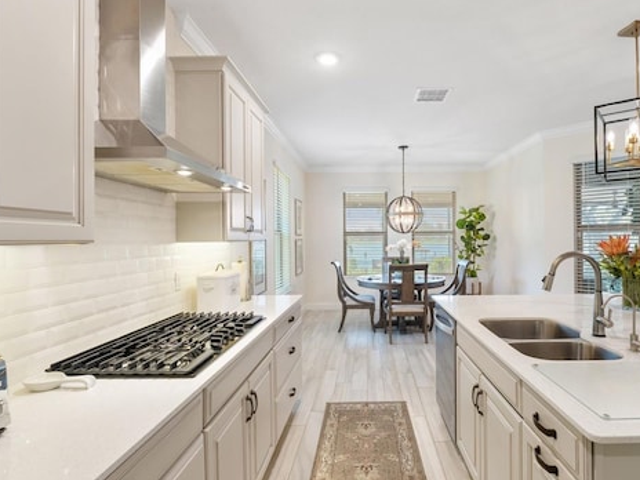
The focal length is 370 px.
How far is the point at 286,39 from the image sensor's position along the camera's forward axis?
2.83m

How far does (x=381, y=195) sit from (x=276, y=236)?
2980 mm

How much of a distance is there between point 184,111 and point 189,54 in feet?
2.00

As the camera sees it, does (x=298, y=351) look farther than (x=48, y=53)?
Yes

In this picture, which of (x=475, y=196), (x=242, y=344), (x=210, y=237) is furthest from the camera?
(x=475, y=196)

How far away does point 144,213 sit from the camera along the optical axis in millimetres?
2191

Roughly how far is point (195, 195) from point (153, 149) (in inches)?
38.8

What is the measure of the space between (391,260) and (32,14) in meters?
5.27

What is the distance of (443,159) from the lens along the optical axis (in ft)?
21.7

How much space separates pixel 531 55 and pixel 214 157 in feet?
8.55

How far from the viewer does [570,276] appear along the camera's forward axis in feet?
15.5

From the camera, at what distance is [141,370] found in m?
1.43

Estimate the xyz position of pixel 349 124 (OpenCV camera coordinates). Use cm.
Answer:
(41, -149, 486)

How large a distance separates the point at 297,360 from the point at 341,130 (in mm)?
3284

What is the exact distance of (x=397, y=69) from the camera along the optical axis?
322 cm

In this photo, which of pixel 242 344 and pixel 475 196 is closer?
pixel 242 344

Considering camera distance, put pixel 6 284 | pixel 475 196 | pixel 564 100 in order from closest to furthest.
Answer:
pixel 6 284, pixel 564 100, pixel 475 196

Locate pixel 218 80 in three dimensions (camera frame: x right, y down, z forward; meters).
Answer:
(-0.59, -0.97, 2.39)

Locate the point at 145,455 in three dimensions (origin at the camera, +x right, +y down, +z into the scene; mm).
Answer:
(-448, 568, 1045)

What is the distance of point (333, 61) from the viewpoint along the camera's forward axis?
312 centimetres

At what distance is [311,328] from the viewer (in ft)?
19.3

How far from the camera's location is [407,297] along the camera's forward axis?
5060mm

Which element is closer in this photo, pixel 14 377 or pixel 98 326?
pixel 14 377
